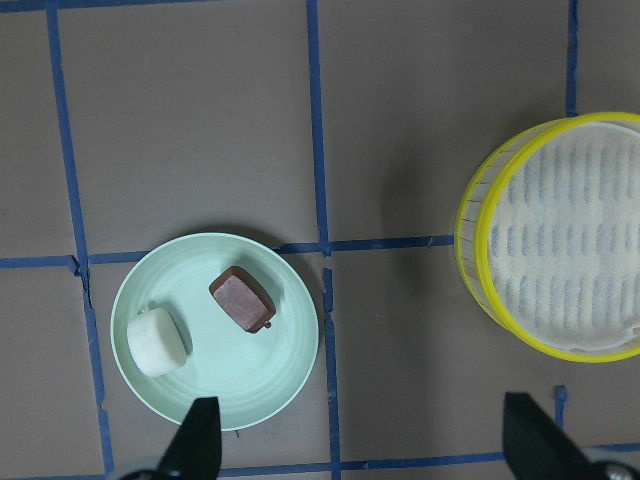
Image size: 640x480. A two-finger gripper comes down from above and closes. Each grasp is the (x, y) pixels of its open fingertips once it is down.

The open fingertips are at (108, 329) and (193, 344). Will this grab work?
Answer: Yes

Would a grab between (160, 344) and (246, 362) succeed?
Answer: No

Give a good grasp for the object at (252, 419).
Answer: [[108, 328], [194, 346]]

